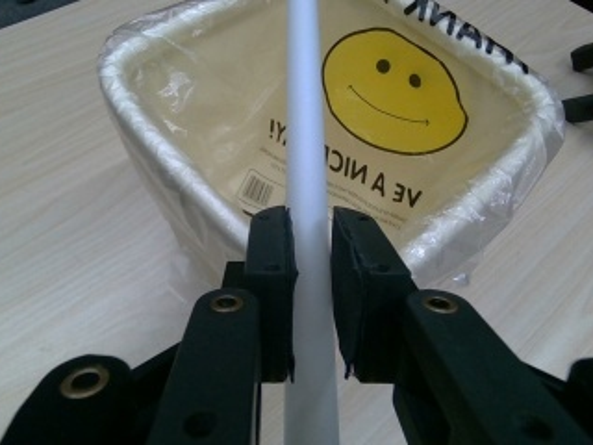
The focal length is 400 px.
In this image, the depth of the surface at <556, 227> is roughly 33.0 cm.
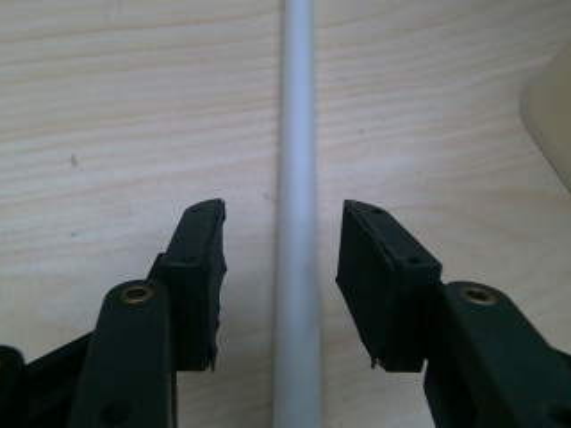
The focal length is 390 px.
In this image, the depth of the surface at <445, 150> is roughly 15.3 cm.
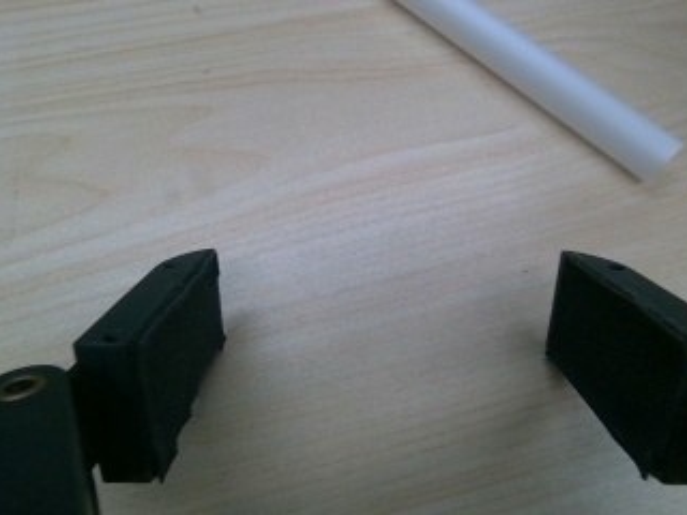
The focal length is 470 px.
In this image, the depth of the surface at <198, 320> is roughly 7.9 cm.
